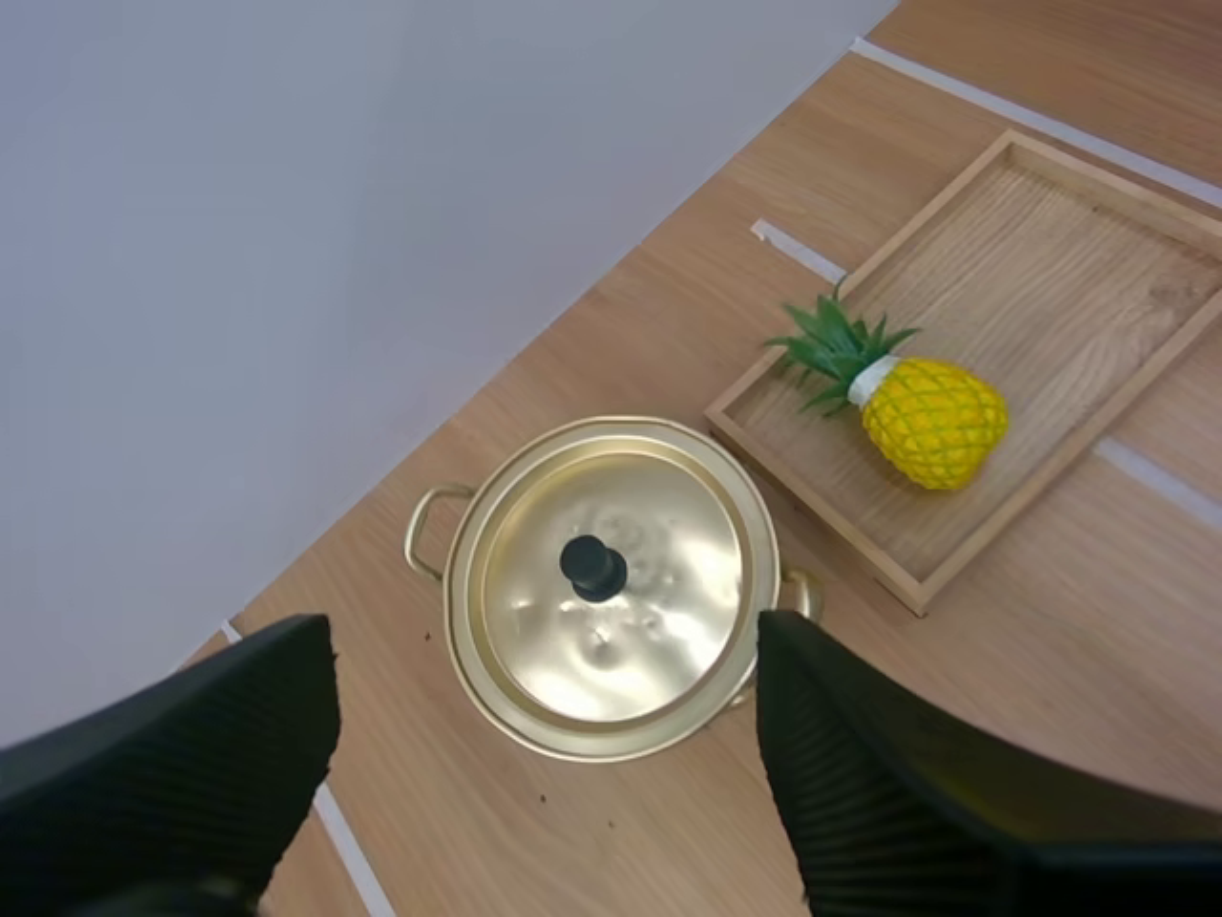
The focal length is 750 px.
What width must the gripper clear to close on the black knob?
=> That'd be about 26 mm.
